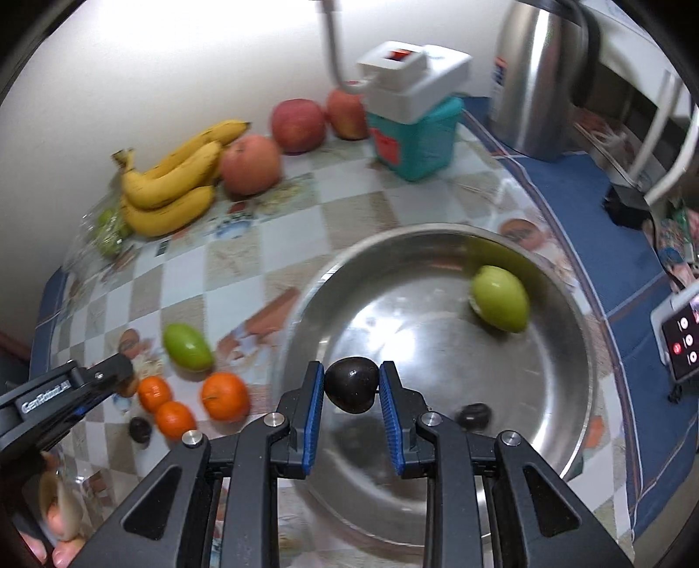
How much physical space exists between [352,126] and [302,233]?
15.5 cm

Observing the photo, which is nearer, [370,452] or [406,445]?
[406,445]

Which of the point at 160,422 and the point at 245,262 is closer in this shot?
the point at 160,422

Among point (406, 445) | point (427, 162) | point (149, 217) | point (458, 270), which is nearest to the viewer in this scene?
point (406, 445)

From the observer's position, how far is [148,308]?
247 mm

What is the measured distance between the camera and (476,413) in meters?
0.146

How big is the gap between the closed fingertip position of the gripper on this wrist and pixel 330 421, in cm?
7.0

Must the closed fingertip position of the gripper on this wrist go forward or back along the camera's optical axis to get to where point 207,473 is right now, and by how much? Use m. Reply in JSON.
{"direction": "back", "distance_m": 0.072}

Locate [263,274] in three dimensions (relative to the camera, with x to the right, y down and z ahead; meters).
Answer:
(-0.077, -0.024, 0.235)

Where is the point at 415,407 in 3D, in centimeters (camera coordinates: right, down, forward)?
(2.3, 3.7, 8.5)

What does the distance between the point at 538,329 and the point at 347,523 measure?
0.638ft

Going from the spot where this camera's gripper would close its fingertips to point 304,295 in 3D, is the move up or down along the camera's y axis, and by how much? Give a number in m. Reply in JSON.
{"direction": "up", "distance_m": 0.040}

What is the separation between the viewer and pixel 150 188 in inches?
9.55

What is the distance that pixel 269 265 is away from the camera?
0.237 meters

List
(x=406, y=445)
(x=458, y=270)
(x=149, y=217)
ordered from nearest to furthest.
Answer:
(x=406, y=445) → (x=458, y=270) → (x=149, y=217)

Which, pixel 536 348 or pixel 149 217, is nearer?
pixel 536 348

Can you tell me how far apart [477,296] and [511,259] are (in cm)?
4.5

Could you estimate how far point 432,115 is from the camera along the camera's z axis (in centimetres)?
17.8

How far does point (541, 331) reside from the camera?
17.0 centimetres

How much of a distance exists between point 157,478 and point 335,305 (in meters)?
0.162

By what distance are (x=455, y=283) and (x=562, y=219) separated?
16.3 centimetres

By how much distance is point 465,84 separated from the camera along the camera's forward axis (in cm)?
30.8

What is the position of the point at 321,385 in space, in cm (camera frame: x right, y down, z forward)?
(-1.1, 3.5, 10.8)

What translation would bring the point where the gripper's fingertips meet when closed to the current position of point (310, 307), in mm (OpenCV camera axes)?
(-27, -32, 55)

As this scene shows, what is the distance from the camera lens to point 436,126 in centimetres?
19.2

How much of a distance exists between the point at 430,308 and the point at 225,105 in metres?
0.376

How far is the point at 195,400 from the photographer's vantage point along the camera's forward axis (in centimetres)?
20.0
